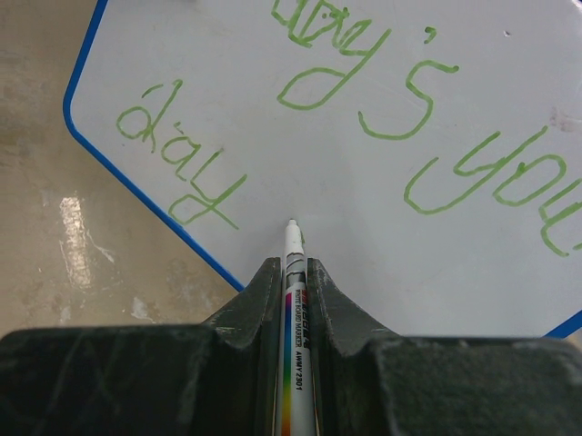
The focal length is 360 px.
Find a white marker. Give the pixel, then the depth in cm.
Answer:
[294,301], 12.1 cm

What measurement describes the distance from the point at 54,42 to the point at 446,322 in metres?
0.533

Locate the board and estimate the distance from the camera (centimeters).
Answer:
(365, 200), 18.5 centimeters

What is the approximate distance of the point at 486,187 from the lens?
162 mm

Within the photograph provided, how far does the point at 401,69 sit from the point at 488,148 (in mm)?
52

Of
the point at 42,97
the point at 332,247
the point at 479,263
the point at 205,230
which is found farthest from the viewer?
the point at 42,97

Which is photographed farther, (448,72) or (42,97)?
(42,97)

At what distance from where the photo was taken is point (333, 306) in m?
0.096

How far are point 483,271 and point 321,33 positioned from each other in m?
0.139

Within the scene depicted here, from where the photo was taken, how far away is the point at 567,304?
16.4cm

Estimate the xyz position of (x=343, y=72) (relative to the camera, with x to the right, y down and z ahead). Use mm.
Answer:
(21, -72, 170)

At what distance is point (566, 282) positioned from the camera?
16.2cm

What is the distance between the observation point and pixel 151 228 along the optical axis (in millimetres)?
401

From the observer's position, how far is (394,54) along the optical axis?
0.523 feet

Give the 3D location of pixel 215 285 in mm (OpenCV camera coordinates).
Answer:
(-93, 70, 401)

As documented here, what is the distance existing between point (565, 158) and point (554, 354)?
0.149 meters

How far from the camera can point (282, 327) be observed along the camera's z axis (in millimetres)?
111

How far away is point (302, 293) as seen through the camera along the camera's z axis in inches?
4.90

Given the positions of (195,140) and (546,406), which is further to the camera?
(195,140)
